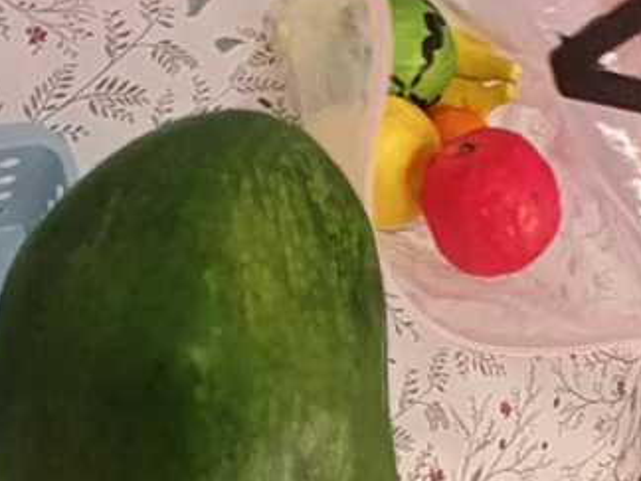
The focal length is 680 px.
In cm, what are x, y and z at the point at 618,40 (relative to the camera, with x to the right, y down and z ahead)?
(9.7, -6.4, 19.8)

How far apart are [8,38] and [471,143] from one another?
0.264 metres

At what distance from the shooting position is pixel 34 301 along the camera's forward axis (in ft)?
0.225

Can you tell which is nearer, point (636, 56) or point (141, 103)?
point (636, 56)

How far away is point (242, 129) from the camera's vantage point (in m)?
0.082

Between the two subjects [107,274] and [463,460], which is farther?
[463,460]

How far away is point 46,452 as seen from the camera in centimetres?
6.4

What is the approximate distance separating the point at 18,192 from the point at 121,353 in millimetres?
249

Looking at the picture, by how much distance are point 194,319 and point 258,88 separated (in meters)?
0.383

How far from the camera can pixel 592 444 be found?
49.6 centimetres

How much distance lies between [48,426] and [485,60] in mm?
385

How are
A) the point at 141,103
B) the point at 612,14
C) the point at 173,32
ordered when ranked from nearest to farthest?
the point at 612,14
the point at 141,103
the point at 173,32

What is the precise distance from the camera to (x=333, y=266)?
0.258 ft

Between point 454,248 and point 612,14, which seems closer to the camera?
point 612,14

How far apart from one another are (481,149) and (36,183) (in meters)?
0.214

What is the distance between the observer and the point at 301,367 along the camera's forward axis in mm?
69

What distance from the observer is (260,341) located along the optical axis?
0.221 ft

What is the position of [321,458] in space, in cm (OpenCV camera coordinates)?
(0.0, 2.3, 6.8)

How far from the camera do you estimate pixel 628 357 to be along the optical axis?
0.557 meters

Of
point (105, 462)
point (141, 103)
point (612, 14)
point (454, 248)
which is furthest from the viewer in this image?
point (141, 103)

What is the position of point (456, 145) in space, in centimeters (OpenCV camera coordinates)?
(7.0, -4.9, 34.3)

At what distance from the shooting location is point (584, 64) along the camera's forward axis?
0.678 feet

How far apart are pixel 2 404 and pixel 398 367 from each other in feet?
1.185
